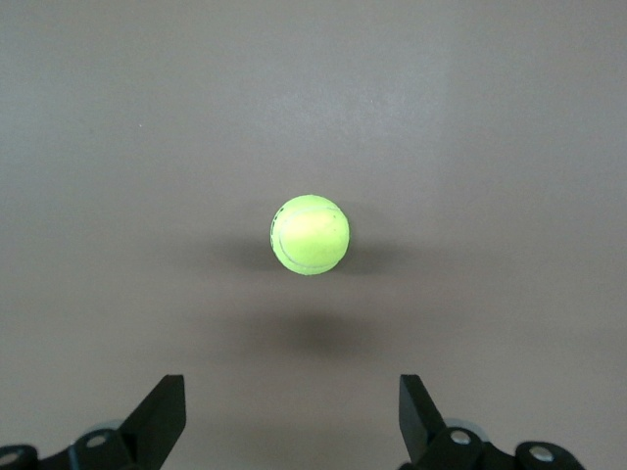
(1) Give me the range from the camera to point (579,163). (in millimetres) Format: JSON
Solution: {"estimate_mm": 329}
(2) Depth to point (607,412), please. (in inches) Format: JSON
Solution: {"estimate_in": 14.4}
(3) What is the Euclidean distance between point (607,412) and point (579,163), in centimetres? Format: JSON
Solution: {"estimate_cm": 24.4}
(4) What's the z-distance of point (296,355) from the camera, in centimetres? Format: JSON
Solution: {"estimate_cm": 37.0}
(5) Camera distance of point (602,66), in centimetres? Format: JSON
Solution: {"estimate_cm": 31.5}
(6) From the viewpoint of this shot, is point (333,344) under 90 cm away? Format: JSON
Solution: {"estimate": true}
